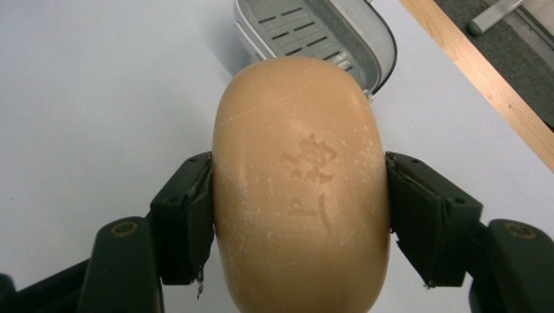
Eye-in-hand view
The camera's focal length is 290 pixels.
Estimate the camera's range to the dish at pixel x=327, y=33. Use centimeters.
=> approximately 23.4 centimeters
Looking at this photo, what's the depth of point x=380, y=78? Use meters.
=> approximately 0.213 meters
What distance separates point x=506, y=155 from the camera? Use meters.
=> approximately 0.266 meters
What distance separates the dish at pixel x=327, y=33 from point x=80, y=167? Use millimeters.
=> approximately 217 millimeters
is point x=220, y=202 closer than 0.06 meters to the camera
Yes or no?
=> no
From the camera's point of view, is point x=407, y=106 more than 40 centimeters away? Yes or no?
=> no
